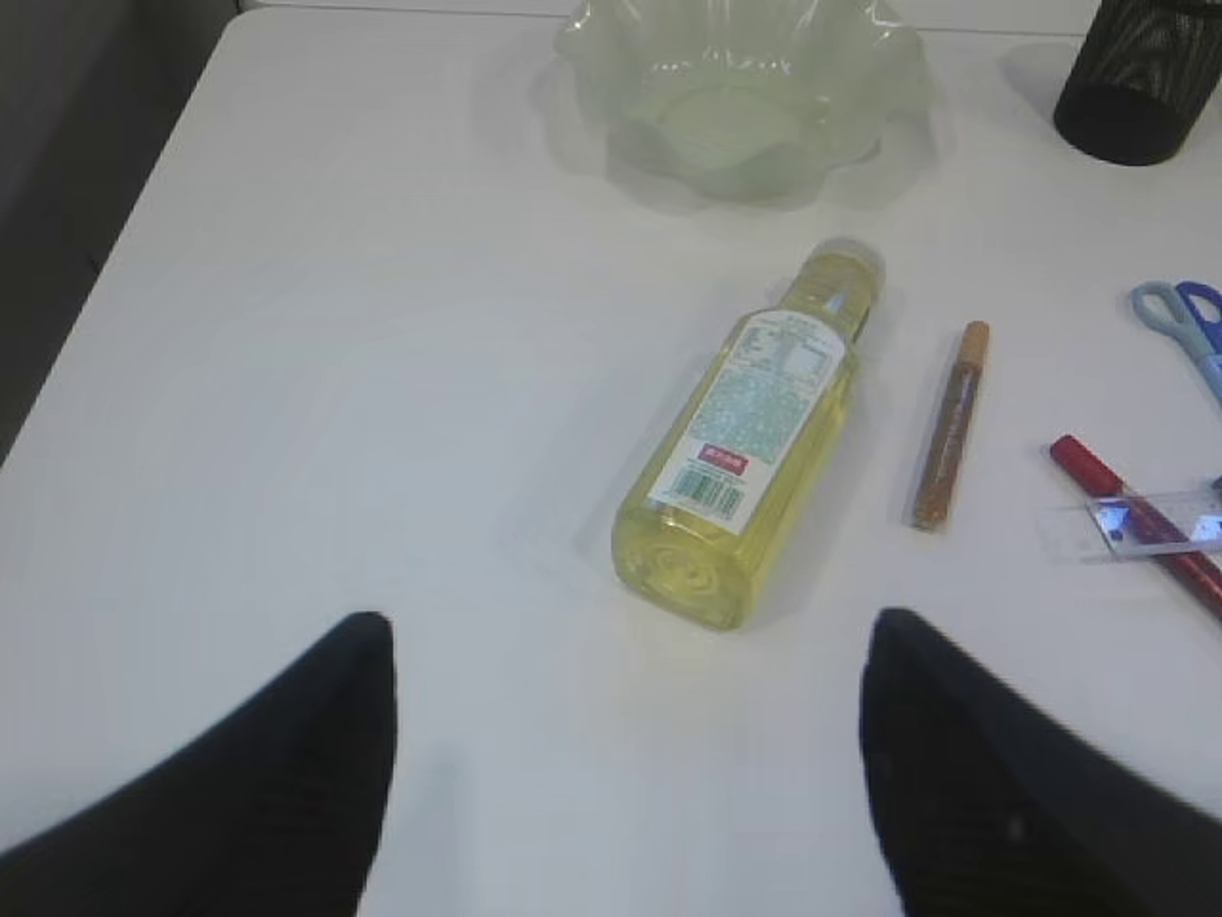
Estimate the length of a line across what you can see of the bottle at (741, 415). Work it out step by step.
Real span ≈ 6.0 cm
Endpoints: (693, 392), (825, 456)
Span in the image = √((825 − 693)² + (456 − 392)²) = 147 px
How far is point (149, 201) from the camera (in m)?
0.542
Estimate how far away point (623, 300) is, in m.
0.502
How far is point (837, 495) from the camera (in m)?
0.429
